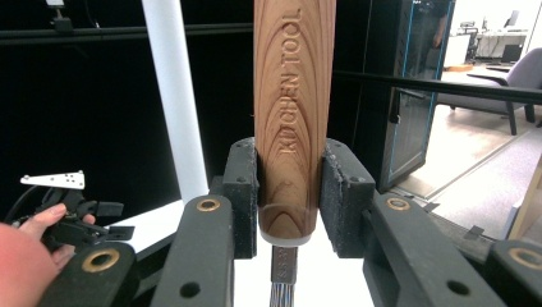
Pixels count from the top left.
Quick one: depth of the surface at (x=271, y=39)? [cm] Approx. 8.1 centimeters
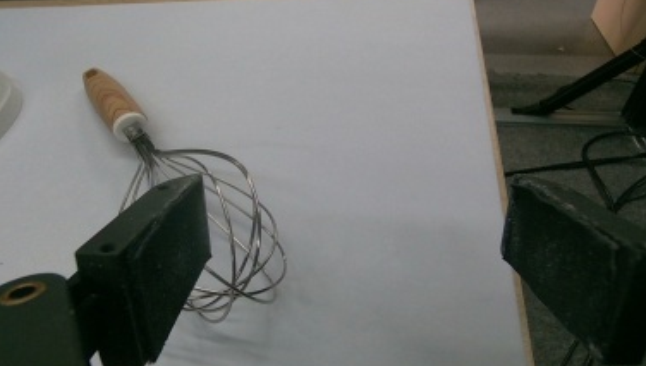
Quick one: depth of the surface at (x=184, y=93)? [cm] Approx. 27.5 centimeters
